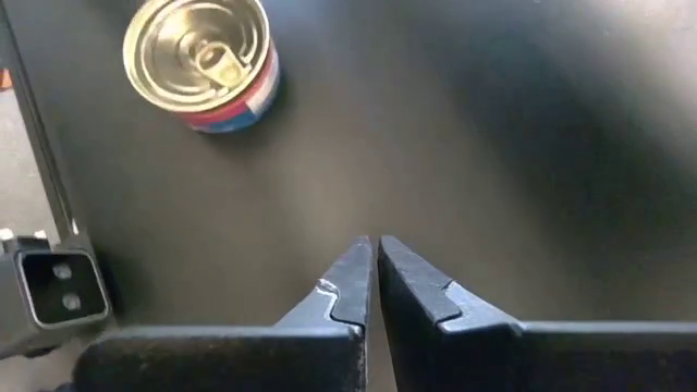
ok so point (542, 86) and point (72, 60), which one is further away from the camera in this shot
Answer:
point (72, 60)
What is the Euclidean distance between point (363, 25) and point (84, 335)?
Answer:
approximately 27 cm
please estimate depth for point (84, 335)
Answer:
approximately 22 cm
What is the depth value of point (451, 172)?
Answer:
approximately 22 cm
